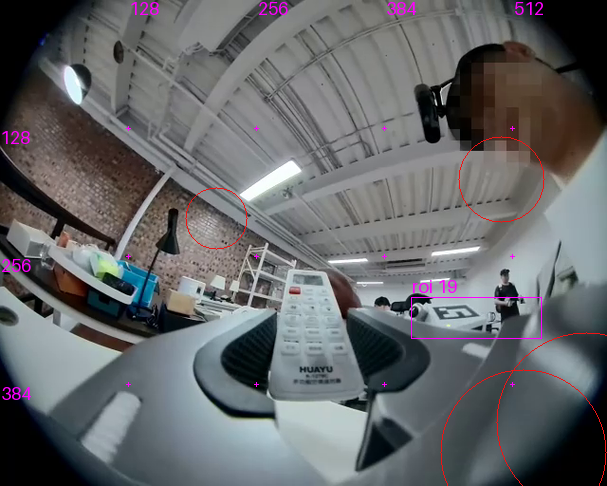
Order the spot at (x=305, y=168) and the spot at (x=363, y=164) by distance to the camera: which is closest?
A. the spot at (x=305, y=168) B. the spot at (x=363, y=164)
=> B.
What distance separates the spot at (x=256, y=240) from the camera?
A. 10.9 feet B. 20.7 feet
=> A.
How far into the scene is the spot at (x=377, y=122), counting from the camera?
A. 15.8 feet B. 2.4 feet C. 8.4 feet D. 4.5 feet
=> D.
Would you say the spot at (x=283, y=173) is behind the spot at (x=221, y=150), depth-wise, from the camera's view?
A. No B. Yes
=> A.
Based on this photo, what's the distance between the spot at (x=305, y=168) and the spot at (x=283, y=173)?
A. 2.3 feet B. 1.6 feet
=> A.
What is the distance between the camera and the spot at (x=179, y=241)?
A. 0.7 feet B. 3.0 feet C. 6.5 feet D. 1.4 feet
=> C.
